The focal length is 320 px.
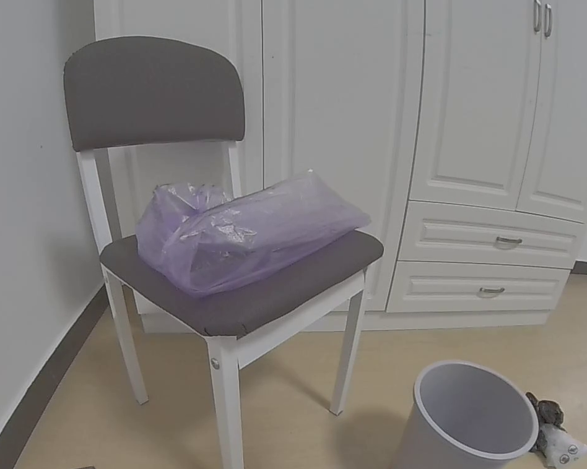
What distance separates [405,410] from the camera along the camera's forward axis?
720 mm

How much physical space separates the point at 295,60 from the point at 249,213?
57.2cm

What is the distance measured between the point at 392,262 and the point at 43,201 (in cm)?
102.9

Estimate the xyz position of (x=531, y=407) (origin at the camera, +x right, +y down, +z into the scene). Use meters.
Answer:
(0.431, 0.268, 0.444)

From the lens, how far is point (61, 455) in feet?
1.562

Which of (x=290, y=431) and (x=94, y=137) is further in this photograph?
(x=290, y=431)

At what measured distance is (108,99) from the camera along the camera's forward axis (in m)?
0.491

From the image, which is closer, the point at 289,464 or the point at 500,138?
the point at 289,464

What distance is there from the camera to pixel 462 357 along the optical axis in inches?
36.83

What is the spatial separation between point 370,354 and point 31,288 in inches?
38.84

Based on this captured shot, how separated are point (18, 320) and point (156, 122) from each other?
0.567m

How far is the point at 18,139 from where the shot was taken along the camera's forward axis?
2.132 feet

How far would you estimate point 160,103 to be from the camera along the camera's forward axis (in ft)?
1.868

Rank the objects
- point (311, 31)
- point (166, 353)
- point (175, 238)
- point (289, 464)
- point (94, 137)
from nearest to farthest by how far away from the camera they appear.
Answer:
point (175, 238)
point (94, 137)
point (289, 464)
point (311, 31)
point (166, 353)

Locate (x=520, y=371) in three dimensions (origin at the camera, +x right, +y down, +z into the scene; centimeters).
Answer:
(75.7, 39.3, 87.7)

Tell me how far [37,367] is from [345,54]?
1.098 meters

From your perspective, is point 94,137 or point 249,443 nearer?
point 94,137

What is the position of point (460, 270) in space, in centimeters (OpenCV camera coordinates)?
(54.7, 9.4, 100.3)

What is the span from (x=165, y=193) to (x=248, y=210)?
8.17 inches

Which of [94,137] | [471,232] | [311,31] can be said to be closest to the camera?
[94,137]

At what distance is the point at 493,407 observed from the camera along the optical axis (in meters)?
0.517

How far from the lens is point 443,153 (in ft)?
2.880

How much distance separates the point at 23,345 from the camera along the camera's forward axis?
0.578 metres
